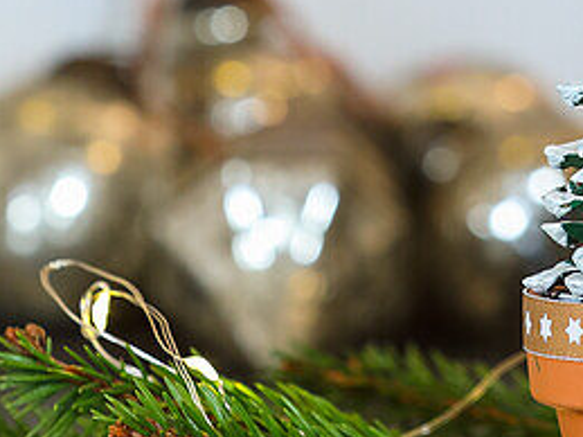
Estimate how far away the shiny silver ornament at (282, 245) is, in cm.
170.6
